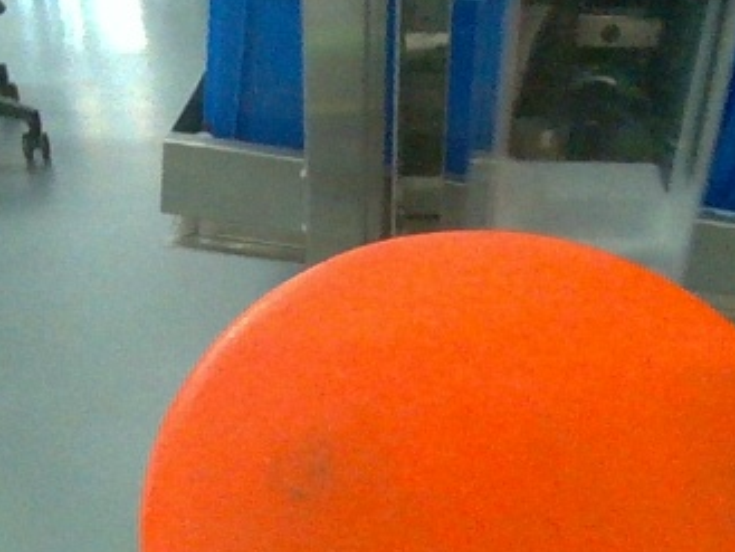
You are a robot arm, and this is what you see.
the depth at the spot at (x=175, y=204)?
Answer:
Around 82.3 cm.
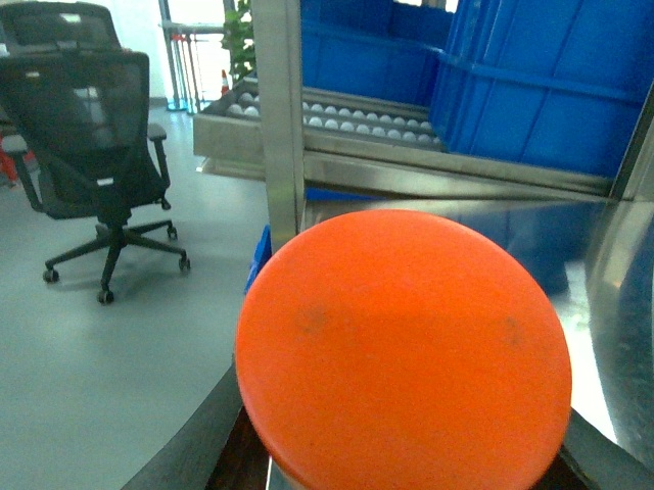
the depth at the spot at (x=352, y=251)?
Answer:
Around 6.6 cm.
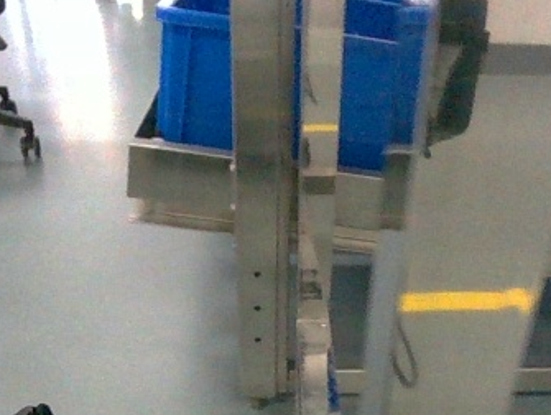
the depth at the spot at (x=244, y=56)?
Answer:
Around 69.0 cm.
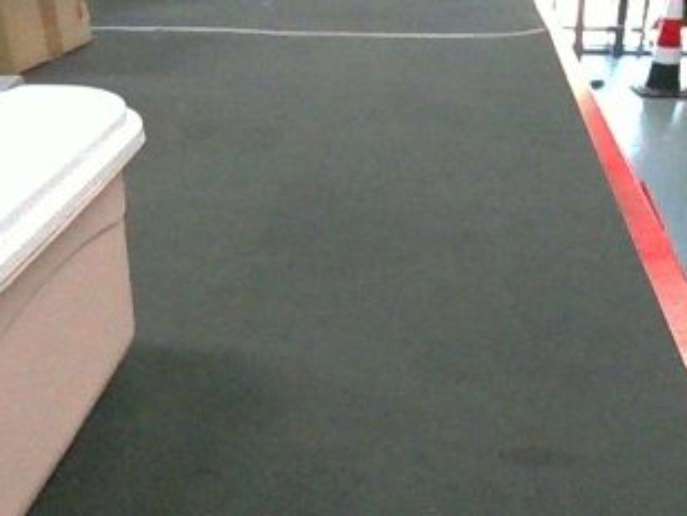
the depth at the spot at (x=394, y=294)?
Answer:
Around 65.2 cm.
